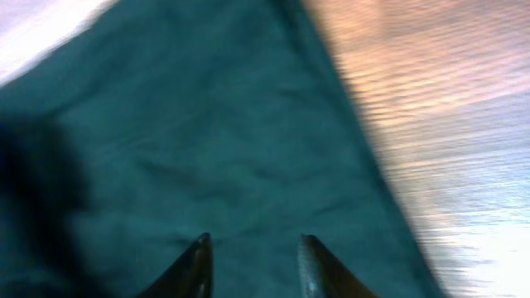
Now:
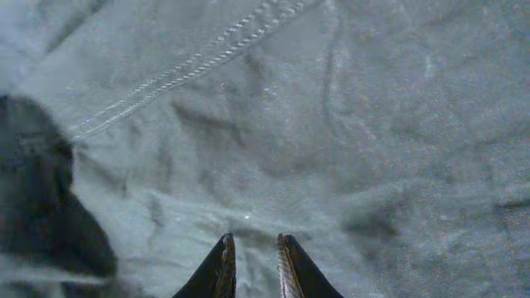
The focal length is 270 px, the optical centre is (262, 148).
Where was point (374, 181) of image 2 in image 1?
[264, 201]
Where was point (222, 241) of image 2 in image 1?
on the gripper
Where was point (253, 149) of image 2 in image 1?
[191, 187]
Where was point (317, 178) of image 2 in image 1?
[231, 202]
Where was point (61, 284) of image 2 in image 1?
out of view
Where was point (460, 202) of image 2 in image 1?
[311, 209]
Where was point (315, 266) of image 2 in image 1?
on the gripper
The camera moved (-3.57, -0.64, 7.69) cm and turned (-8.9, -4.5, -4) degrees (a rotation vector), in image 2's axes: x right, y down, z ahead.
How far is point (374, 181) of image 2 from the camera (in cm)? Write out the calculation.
Match in image 1: (264, 201)
Lens distortion: small
Corrected for the turn = (264, 201) rotated by (8.9, 4.5, 4) degrees = (283, 159)
Shift in x = 283 - 374 = -91 px
Pixels from centre = 283 - 262 = 21 px
Depth = (focal length * move right - pixels from centre * move ahead) / shift = (270 * (-3.57) - 21 * 7.69) / (-91) = (-963.9 - 161.49) / (-91) = -1125.39 / (-91) = 12.4 cm
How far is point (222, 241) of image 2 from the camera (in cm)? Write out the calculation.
Match in image 1: it moves with the camera, so can't triangulate
Depth by eye ≈ 8.4 cm
